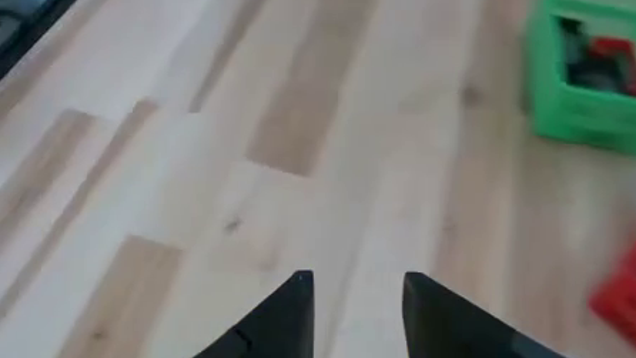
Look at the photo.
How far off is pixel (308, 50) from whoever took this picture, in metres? 0.377 m
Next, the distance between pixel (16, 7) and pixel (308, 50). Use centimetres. 22.3 cm
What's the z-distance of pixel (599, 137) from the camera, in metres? 0.332 m
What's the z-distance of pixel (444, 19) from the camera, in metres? 0.415 m
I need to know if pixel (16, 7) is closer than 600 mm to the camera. yes
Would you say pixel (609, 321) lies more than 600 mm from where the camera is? no
